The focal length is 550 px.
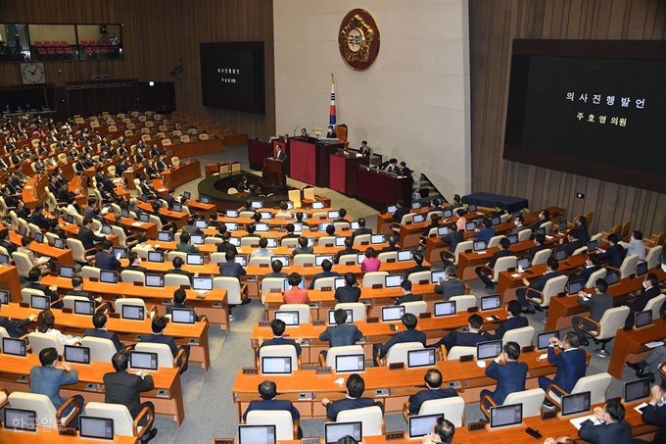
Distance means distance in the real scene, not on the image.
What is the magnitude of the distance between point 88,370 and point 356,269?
533 cm

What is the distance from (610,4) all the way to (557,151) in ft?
12.1

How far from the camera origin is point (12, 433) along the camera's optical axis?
5957mm

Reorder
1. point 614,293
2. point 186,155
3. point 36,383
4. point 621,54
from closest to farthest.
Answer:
point 36,383 < point 614,293 < point 621,54 < point 186,155

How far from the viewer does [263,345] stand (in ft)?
24.9

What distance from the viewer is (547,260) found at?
11195 millimetres

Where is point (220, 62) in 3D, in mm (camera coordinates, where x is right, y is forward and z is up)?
(-5691, 28000, 8101)

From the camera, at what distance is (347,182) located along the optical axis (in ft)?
63.1

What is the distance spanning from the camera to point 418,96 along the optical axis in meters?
18.5

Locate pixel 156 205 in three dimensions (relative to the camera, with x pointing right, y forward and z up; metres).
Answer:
(-4.86, 15.18, 0.46)

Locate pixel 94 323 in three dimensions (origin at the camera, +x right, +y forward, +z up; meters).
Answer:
(-3.34, 7.74, -1.43)

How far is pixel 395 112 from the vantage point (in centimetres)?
1970

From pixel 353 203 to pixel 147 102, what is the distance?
63.4 feet

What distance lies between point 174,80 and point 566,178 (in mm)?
24756

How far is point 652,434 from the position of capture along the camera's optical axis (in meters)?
6.48

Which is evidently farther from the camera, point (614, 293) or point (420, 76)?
point (420, 76)

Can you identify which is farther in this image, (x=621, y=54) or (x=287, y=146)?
(x=287, y=146)

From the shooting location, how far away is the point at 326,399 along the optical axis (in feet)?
21.6

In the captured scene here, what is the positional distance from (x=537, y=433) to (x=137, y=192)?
16534mm

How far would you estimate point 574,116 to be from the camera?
46.4 ft

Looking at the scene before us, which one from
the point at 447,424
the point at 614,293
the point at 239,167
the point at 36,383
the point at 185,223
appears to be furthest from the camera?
the point at 239,167

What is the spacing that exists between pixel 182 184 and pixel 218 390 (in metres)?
14.5

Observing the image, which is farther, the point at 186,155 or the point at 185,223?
the point at 186,155
